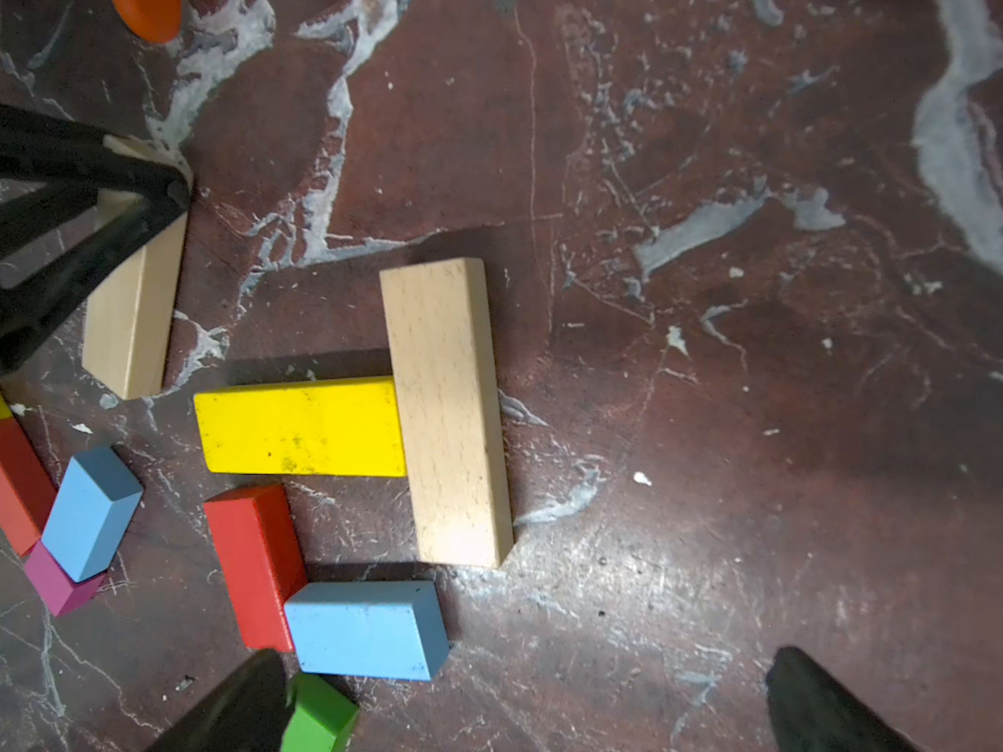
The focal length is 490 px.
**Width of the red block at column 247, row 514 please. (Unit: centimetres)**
3.2 cm

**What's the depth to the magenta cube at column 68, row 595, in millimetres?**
243 mm

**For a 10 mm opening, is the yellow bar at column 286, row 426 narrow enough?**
no

